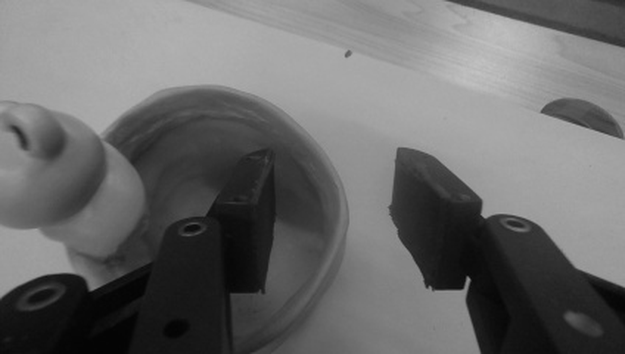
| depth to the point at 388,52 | 24 centimeters |
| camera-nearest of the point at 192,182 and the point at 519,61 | the point at 192,182 |
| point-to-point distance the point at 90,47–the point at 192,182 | 15 centimeters |
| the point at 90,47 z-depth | 22 centimeters |
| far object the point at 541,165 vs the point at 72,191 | the point at 541,165 |
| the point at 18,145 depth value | 7 centimeters |
